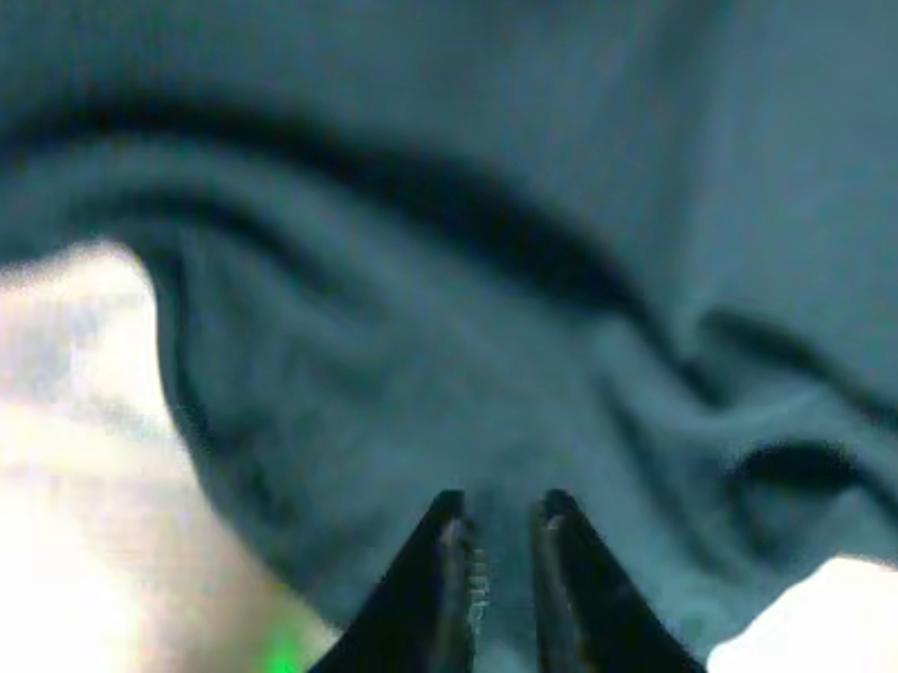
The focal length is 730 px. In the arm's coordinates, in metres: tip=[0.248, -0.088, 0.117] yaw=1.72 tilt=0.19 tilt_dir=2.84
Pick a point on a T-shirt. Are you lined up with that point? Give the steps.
T-shirt: pixel (652, 187)
Spot straight below the gripper: (466, 260)
Offset right in the picture ≈ 0.055 m
Offset up in the picture ≈ 0.023 m
Picture right, in the arm's axes = (cos(yaw), sin(yaw)) = (cos(1.72), sin(1.72)) = (-0.149, 0.989)
Picture up, in the arm's axes = (-sin(yaw), cos(yaw)) = (-0.989, -0.149)
Move = offset right × picture right + offset up × picture up = 0.055 × (-0.149, 0.989) + 0.023 × (-0.989, -0.149) = (-0.031, 0.051) m
Target = tip + move = (0.248, -0.088) + (-0.031, 0.051) = (0.217, -0.037) m
Distance to move = √((-0.031)² + 0.051²) = 0.060 m
Lined up (within 0.02 m)? 0.060 ≥ 0.02, so no
